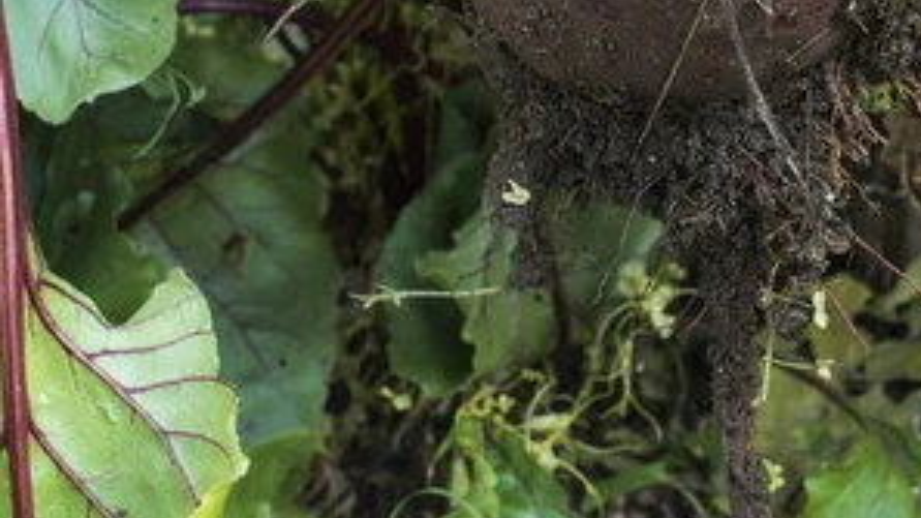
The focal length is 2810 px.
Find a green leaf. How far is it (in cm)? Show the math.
Location: (262, 274)
Opposite edges: (215, 44), (286, 429)
Span in pixels = sqrt((286 - 215)^2 + (429 - 44)^2) = 391 px
Actual span ≈ 9.3 cm
Distance from the camera = focal length * actual span / span in pixels = 2810 * 9.3 / 391 = 66.8 cm
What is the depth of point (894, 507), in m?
0.63
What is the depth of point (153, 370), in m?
0.55
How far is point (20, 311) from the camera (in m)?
0.54
